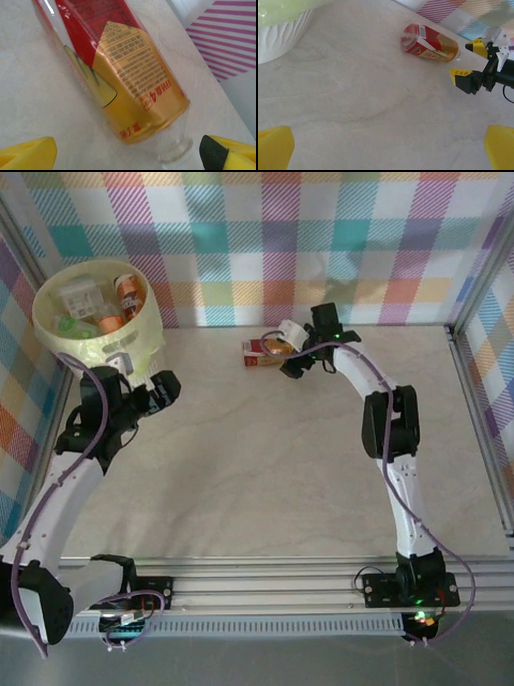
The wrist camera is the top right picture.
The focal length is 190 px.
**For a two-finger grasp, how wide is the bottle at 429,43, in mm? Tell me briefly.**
Edge to edge, the bottle at 429,43 spans 70mm.

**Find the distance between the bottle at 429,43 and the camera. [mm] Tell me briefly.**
Seen from the camera, the bottle at 429,43 lies at a depth of 437mm.

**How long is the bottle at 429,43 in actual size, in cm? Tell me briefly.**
End to end, the bottle at 429,43 spans about 15.8cm.

